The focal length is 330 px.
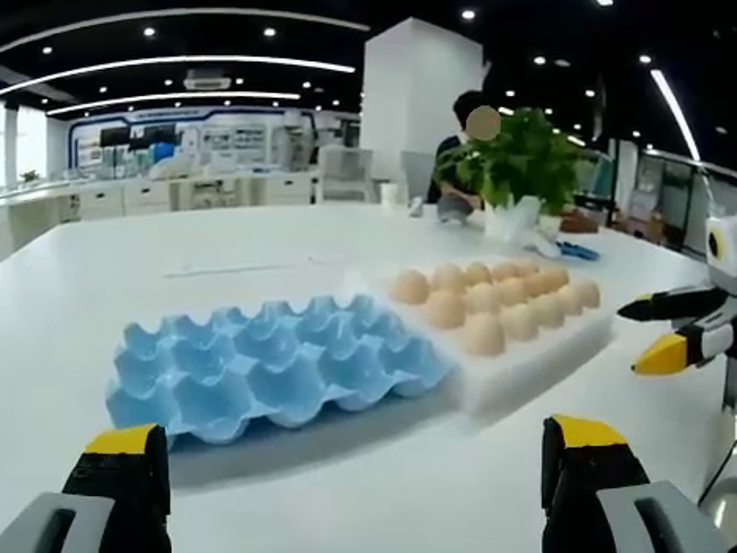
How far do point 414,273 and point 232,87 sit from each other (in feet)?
21.113

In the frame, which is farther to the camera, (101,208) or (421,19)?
(421,19)

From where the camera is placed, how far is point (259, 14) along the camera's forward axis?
2.897m

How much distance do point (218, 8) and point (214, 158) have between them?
191.6cm

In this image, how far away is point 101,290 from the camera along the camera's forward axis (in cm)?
35.7

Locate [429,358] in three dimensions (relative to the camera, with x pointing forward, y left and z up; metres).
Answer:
(0.253, -0.048, -0.064)

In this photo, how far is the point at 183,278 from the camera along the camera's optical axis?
43.2 centimetres

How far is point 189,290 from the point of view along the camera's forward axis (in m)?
0.396

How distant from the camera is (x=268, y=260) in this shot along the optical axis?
0.537 meters

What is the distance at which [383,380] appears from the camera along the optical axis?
0.222 metres

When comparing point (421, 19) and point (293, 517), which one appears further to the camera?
point (421, 19)

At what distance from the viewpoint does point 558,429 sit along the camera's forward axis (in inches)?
3.61

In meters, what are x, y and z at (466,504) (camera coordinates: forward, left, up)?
(0.151, -0.058, -0.129)

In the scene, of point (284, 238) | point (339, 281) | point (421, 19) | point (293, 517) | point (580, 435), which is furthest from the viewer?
point (421, 19)

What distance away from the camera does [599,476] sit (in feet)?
0.195

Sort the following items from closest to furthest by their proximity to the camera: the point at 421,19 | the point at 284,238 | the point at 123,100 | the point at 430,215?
the point at 284,238 < the point at 430,215 < the point at 421,19 < the point at 123,100

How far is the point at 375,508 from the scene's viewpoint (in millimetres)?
150

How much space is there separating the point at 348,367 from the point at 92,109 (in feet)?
24.267

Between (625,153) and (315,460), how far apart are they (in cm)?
730.8

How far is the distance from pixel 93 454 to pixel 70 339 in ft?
0.964

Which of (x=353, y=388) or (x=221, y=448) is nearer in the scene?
(x=221, y=448)

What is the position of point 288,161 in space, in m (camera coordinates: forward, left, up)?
(3.350, 0.839, 1.227)

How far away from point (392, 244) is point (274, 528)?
605 mm
